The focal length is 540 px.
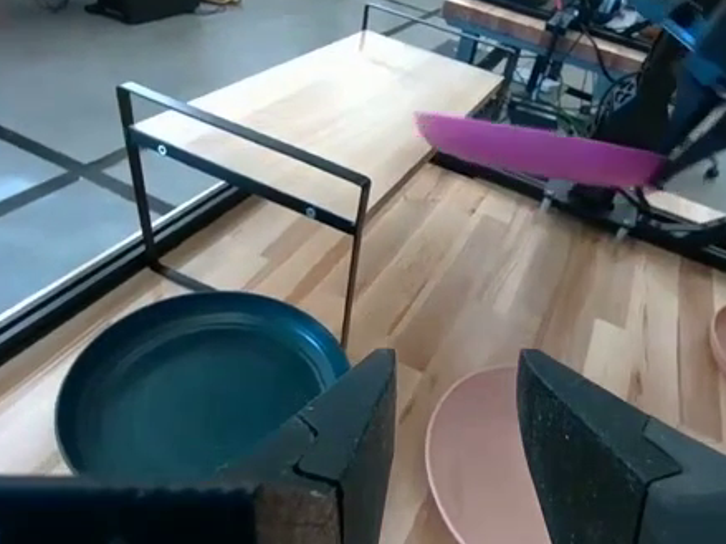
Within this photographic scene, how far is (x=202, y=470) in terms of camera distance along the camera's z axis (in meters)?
0.37

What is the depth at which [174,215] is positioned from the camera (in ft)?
1.84

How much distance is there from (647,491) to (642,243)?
72.6cm

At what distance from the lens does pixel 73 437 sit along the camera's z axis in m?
0.36

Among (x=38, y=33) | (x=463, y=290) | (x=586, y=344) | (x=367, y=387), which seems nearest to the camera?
(x=367, y=387)

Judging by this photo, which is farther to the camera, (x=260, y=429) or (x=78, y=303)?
(x=78, y=303)

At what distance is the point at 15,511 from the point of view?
0.04 m

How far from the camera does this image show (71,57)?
9.574 feet

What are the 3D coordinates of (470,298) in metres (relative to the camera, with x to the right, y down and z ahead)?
(0.113, 0.028, 0.553)

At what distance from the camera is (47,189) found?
6.640 ft

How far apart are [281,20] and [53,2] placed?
1.39 meters

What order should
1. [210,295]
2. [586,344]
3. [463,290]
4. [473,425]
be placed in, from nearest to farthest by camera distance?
1. [473,425]
2. [210,295]
3. [586,344]
4. [463,290]

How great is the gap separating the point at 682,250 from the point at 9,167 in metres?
2.27

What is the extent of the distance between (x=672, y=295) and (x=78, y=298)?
623 mm

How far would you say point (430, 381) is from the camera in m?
0.46

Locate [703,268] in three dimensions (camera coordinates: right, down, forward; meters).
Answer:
(0.450, -0.005, 0.663)

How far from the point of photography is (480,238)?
642 mm

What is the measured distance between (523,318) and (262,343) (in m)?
0.26

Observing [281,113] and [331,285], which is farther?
[331,285]

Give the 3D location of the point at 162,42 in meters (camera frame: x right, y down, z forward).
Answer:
(-1.156, -1.341, 3.255)

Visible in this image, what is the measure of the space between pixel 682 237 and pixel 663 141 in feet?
1.32

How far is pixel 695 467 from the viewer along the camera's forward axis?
0.189ft

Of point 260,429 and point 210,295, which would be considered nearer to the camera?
point 260,429
